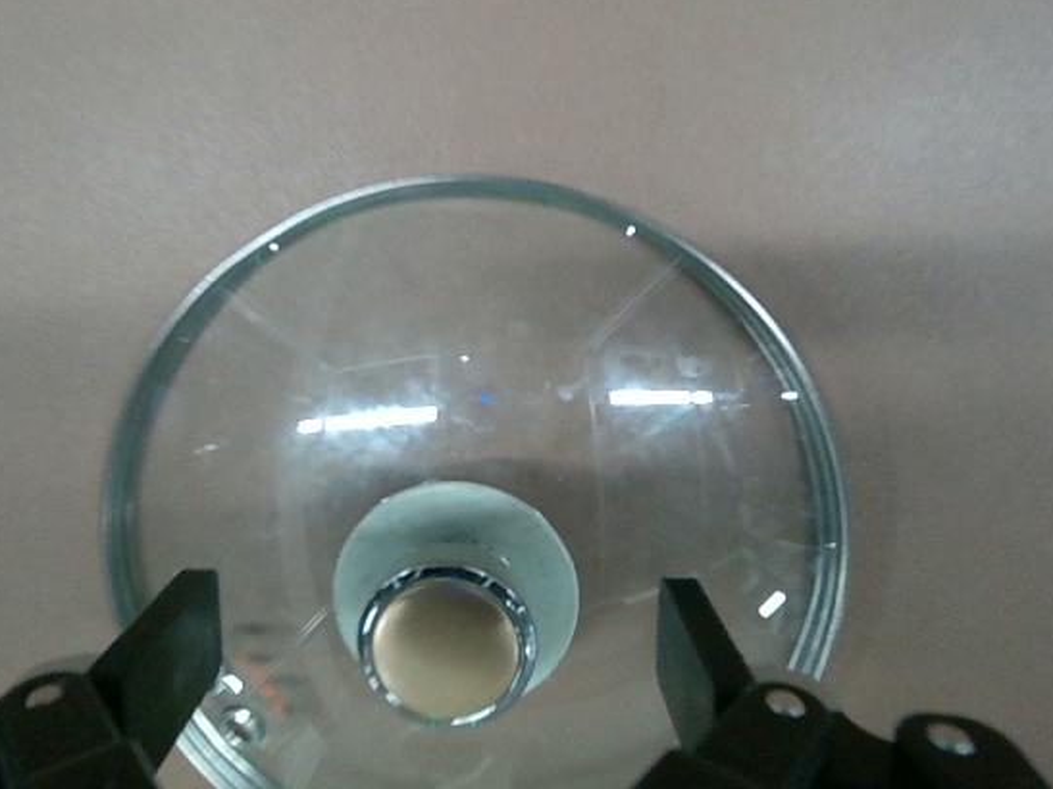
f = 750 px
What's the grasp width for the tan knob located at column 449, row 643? roughly 3.6 cm
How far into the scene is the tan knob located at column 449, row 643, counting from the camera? roughly 18.1 cm
